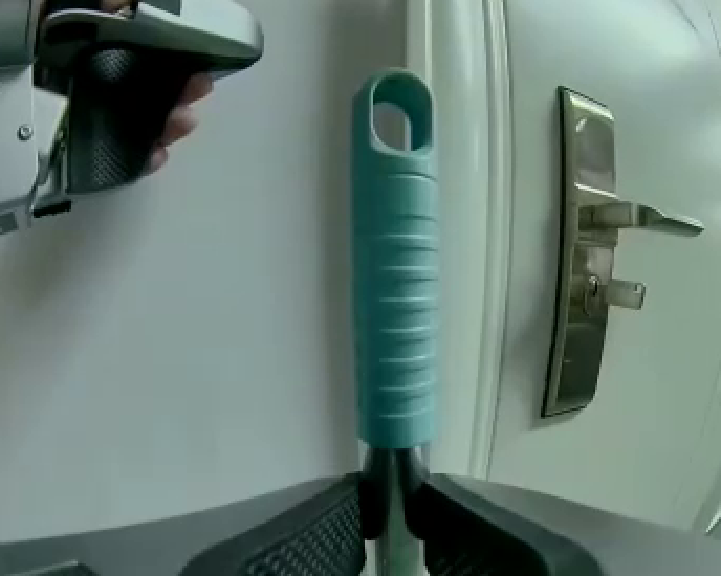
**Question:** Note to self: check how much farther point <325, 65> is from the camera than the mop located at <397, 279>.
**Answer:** Around 11.9 centimeters, I think.

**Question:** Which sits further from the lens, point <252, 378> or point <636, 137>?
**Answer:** Point <636, 137>, it's more distant.

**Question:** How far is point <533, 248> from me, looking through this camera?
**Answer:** Estimated at 26.4 centimeters.

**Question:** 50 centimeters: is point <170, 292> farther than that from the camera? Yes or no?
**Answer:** No

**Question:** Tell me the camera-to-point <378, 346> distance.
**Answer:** About 9.4 centimeters from the camera.

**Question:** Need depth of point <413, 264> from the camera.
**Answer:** Its depth is about 9.4 centimeters.

